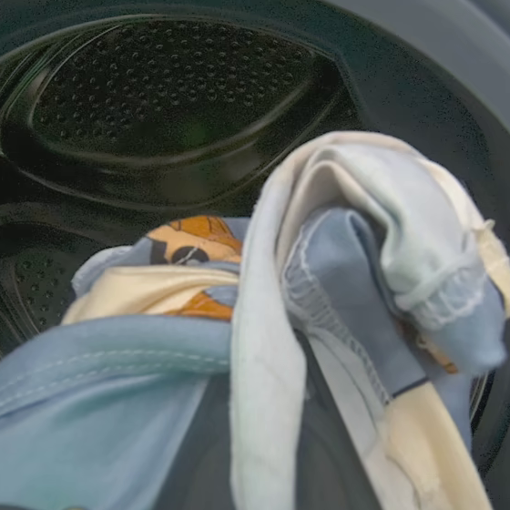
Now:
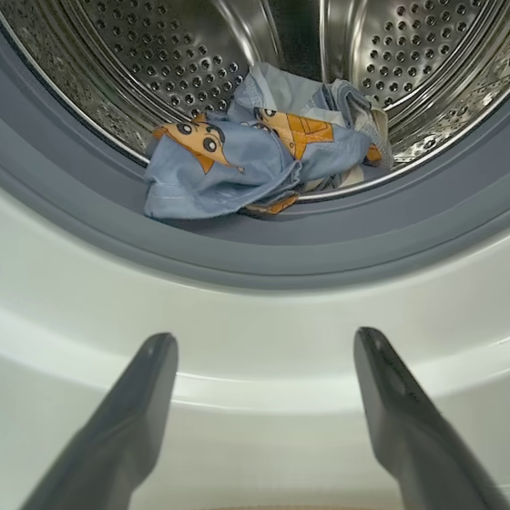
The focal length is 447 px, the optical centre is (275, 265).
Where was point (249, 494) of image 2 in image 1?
out of view
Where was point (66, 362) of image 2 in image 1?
out of view
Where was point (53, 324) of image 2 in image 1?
out of view
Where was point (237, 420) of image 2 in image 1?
out of view
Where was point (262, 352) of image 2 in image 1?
out of view
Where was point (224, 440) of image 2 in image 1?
out of view
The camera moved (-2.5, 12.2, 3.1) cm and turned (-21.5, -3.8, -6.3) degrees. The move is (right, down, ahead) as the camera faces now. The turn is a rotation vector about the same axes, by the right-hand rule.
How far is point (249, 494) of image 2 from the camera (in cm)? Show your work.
Match in image 1: out of view, so can't triangulate
Depth ≈ 31.9 cm
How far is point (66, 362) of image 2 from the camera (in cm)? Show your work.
Match in image 1: out of view, so can't triangulate
Depth ≈ 23.9 cm
